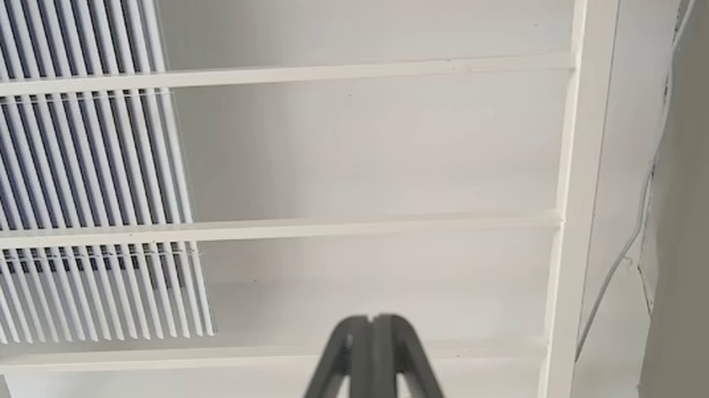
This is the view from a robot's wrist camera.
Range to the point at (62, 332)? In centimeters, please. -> 93
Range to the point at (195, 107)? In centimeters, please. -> 100
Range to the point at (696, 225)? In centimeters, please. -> 82
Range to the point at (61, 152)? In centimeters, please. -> 81
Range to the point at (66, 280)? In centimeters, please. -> 89
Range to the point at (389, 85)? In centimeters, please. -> 99
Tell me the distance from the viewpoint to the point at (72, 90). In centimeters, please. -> 78
